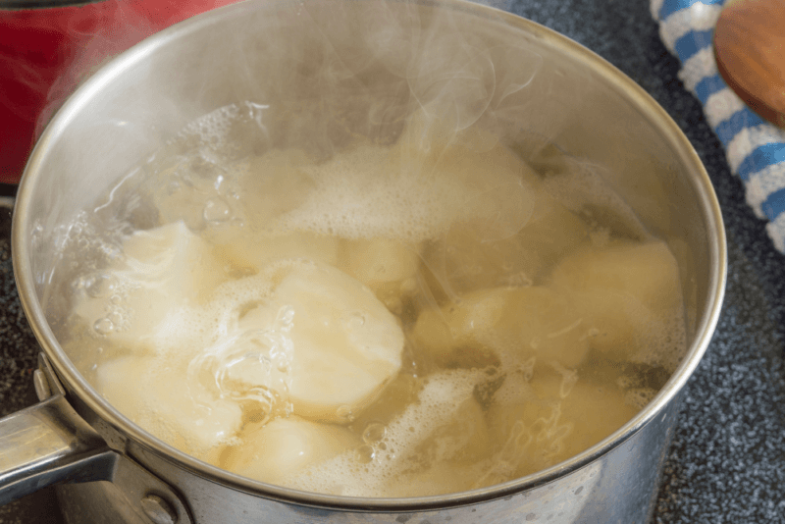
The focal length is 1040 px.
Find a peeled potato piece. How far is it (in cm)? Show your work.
Location: (505, 326)
Edge pixels: (415, 324), (586, 328)
Size in the image = √((586 - 415)² + (328 - 324)²) = 171 px
Real size ≈ 5.0 cm
Distance = focal length · real size / size in the image = 1040 · 5.0 / 171 = 30.4 cm
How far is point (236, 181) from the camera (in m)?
0.338
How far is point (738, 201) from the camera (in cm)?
36.5
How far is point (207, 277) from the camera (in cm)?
30.8
